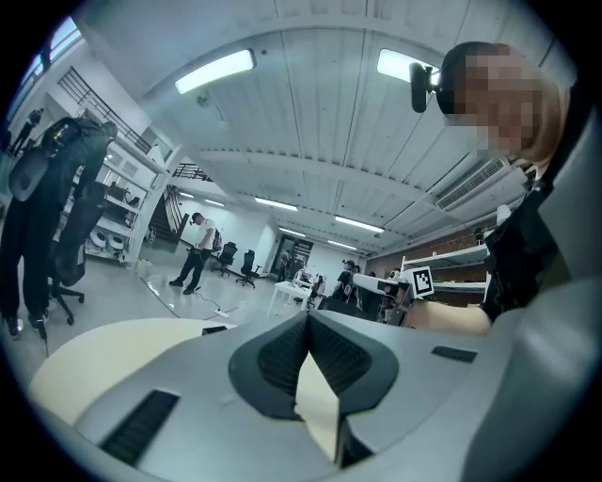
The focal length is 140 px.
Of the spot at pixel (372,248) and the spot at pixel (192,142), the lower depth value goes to the spot at pixel (192,142).
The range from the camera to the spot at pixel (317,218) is 4.45 m.
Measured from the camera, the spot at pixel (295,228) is 4.96 m away.
